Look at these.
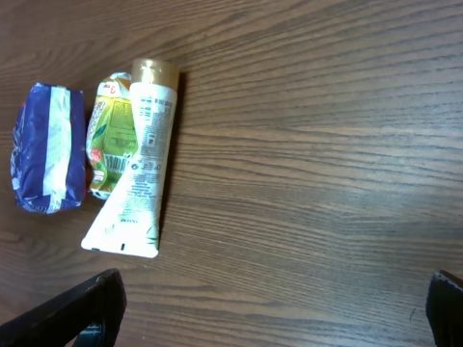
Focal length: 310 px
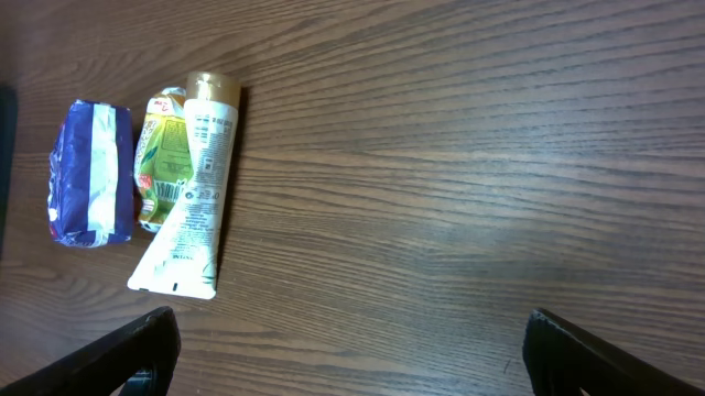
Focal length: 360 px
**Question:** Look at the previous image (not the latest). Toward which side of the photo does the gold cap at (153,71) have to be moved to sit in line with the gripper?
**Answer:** right

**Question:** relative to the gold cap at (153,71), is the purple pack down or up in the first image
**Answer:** down

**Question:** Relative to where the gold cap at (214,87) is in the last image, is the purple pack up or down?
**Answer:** down

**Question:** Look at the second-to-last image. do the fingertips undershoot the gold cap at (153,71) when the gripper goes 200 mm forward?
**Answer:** yes

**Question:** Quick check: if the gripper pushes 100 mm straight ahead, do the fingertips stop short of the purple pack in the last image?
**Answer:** yes

